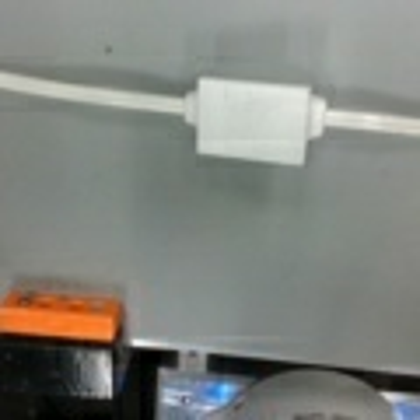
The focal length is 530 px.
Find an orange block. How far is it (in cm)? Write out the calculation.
Pixel: (33, 313)
Edge pixels: (58, 338), (62, 296)
Size in pixels = √((62 − 58)² + (338 − 296)²) = 42 px
True size ≈ 2.0 cm
Distance from the camera = focal length × true size / size in pixels = 530 × 2.0 / 42 = 25.2 cm
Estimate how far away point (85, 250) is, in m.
0.262
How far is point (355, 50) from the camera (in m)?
0.218
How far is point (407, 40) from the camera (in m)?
0.215
